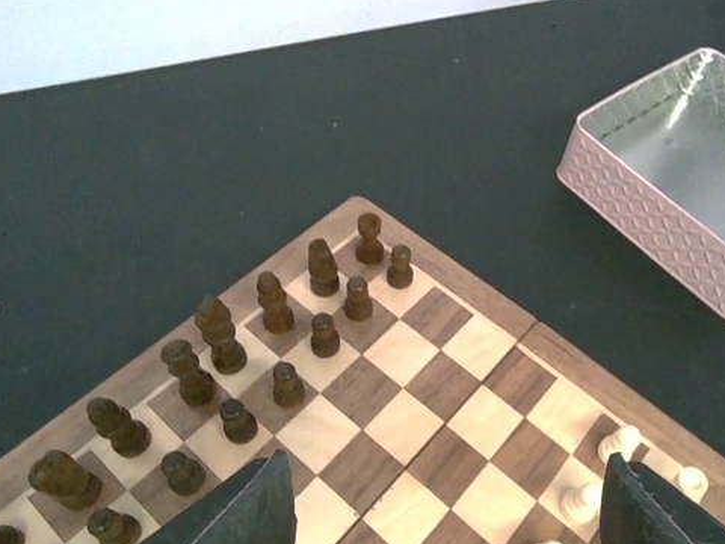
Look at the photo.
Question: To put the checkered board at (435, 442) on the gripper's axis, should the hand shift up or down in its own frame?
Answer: Down

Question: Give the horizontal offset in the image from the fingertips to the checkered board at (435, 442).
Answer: Left: 0.3 inches

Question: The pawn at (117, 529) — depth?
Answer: About 9.6 inches

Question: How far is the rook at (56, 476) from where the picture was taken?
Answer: About 9.4 inches

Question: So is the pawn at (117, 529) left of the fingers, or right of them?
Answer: Left

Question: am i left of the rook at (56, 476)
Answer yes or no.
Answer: No

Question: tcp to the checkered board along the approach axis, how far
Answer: About 6.4 inches

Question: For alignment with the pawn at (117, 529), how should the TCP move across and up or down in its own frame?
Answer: Left: 5.5 inches, down: 4.9 inches

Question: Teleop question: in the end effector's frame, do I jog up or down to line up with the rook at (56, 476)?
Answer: Down

